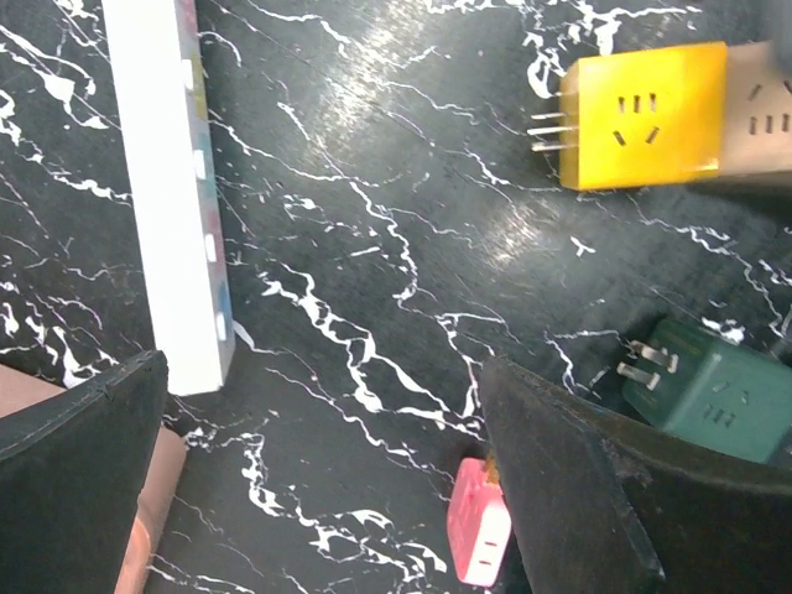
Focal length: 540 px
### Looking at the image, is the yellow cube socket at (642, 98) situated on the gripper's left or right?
right

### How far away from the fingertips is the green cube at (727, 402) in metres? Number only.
0.24

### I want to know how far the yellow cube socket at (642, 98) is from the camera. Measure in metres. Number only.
0.24

